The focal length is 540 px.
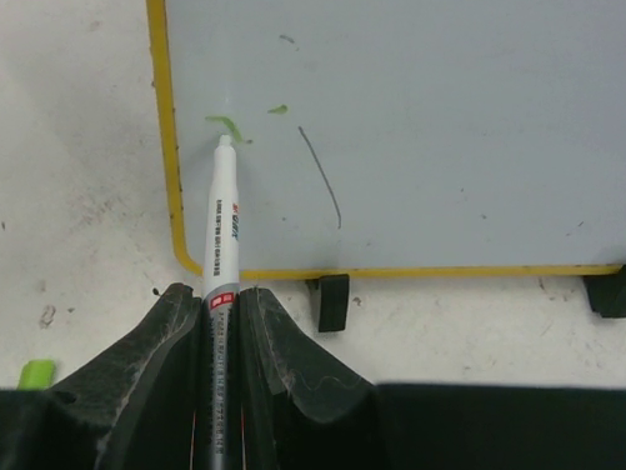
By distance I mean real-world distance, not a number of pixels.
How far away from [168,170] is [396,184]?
9.2cm

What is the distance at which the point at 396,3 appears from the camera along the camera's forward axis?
0.566ft

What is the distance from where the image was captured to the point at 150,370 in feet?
0.267

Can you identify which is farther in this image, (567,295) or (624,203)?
(567,295)

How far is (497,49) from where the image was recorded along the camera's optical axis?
189 mm

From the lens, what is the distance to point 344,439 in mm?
40

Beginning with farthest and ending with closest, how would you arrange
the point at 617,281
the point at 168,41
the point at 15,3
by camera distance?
1. the point at 15,3
2. the point at 617,281
3. the point at 168,41

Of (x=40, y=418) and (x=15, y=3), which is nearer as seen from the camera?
(x=40, y=418)

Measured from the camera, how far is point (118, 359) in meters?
0.086

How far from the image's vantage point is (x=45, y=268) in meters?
0.259

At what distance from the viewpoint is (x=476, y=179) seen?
0.230 metres

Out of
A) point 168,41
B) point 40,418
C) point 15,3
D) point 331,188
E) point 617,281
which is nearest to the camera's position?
point 40,418

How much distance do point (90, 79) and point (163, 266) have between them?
124 mm

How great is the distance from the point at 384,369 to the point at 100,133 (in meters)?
0.196

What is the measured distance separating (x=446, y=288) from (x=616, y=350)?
8.7 centimetres

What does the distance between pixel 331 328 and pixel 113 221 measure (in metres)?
0.124

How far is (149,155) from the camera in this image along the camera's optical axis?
289mm

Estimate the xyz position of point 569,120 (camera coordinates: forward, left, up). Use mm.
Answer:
(214, -92, 42)

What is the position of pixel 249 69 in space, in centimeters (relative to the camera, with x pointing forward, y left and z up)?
(18.2, 2.2, 5.6)

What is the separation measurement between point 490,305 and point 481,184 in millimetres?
84

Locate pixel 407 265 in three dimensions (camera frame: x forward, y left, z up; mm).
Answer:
(264, -43, -14)

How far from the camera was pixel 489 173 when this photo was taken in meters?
0.227
